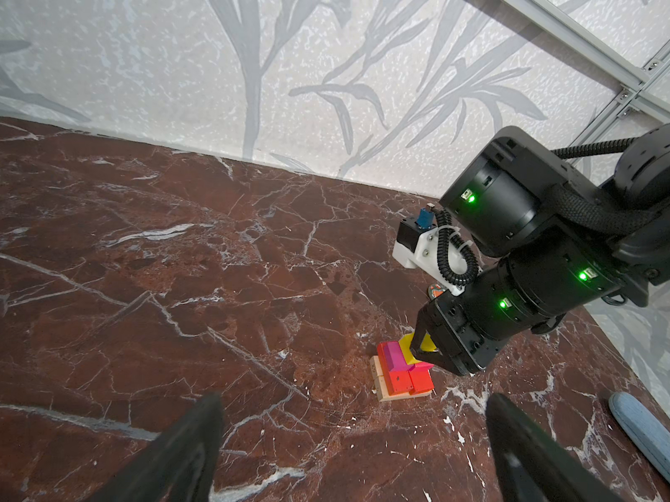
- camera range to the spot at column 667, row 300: 547 millimetres
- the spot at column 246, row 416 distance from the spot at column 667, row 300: 845 millimetres
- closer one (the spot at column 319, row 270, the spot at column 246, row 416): the spot at column 246, row 416
